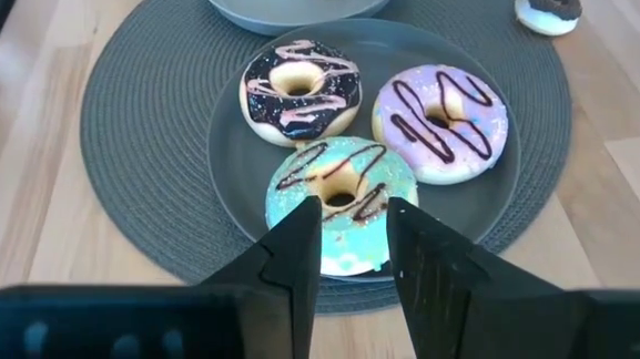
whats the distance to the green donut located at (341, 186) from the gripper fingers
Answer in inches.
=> 3.7 in
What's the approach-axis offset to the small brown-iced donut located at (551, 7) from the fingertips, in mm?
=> 208 mm
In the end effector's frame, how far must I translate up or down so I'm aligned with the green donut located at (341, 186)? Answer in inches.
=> 1.2 in down
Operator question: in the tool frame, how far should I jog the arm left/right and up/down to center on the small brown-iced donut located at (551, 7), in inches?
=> 6.6 in to the right, 2.7 in up
